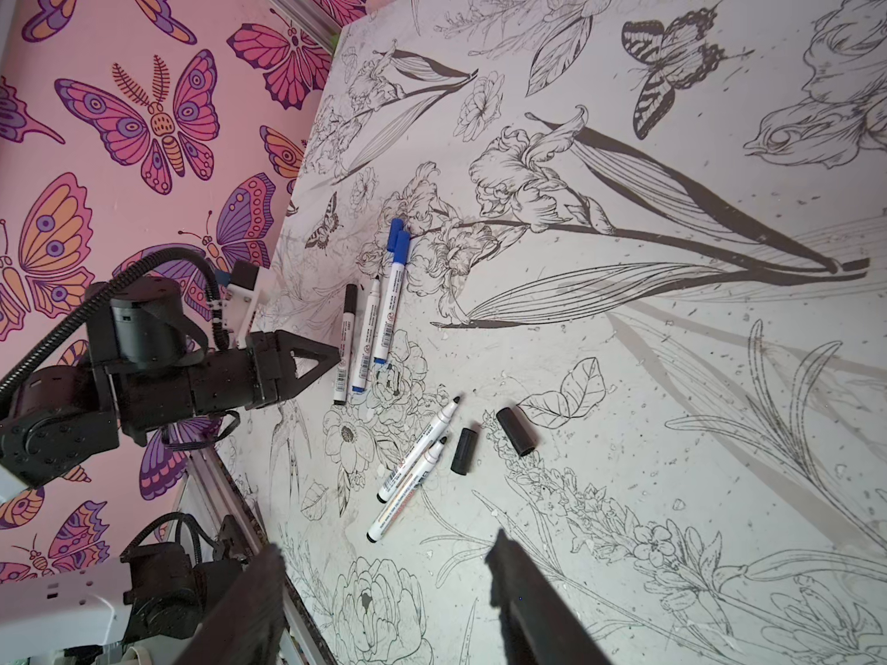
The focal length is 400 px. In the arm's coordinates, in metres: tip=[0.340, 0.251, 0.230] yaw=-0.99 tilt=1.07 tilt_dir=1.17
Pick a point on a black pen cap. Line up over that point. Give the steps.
Black pen cap: at (519, 435)
Spot straight below the gripper: (639, 522)
Error right in the image ≈ -0.064 m
Error up in the image ≈ 0.053 m
Image right, in the arm's axes = (cos(yaw), sin(yaw)) = (cos(-0.99), sin(-0.99)) = (0.549, -0.836)
Image up, in the arm's axes = (-sin(yaw), cos(yaw)) = (0.836, 0.549)
Move = error right × image right + error up × image up = -0.064 × (0.549, -0.836) + 0.053 × (0.836, 0.549) = (0.009, 0.083) m
Goal = tip + move = (0.340, 0.251) + (0.009, 0.083) = (0.349, 0.334) m
Length of the move = √(0.009² + 0.083²) = 0.083 m
Lined up to begin with (within 0.02 m)? 0.083 ≥ 0.02, so no
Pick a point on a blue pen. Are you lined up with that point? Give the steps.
Blue pen: at (399, 236)
Spot straight below the gripper: (639, 522)
Error right in the image ≈ -0.174 m
Error up in the image ≈ 0.262 m
Image right, in the arm's axes = (cos(yaw), sin(yaw)) = (cos(-0.99), sin(-0.99)) = (0.549, -0.836)
Image up, in the arm's axes = (-sin(yaw), cos(yaw)) = (0.836, 0.549)
Move = error right × image right + error up × image up = -0.174 × (0.549, -0.836) + 0.262 × (0.836, 0.549) = (0.124, 0.289) m
Goal = tip + move = (0.340, 0.251) + (0.124, 0.289) = (0.464, 0.540) m
Length of the move = √(0.124² + 0.289²) = 0.314 m
Lined up (within 0.02 m)? 0.314 ≥ 0.02, so no
